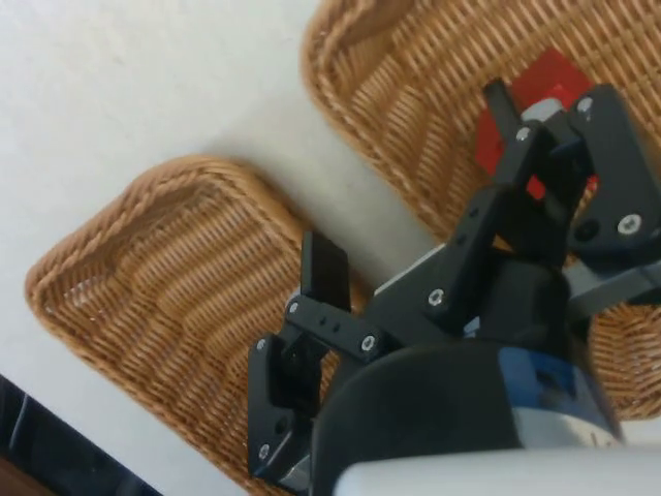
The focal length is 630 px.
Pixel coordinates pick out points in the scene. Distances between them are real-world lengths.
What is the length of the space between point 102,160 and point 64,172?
0.032 metres

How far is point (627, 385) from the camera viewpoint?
39.3 cm

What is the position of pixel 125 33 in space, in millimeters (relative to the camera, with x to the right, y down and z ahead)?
(-117, -128, 358)

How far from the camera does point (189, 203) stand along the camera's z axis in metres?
0.407

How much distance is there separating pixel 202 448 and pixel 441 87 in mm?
312

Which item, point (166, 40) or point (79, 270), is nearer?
point (166, 40)

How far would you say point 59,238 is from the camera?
1.505 ft

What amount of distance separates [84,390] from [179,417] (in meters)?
0.144

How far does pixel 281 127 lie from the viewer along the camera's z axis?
377 mm

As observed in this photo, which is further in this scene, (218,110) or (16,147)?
(16,147)

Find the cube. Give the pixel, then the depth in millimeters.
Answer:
(553,78), 289 millimeters

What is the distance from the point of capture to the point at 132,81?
375mm

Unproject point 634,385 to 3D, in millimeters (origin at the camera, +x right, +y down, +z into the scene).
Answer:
(187, 78, 392)

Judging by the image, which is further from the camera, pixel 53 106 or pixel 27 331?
pixel 27 331

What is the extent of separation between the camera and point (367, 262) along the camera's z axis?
1.395 ft

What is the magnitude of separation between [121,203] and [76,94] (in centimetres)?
8.8

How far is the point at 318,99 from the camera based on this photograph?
0.290 metres

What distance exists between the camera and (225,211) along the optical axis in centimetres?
40.8
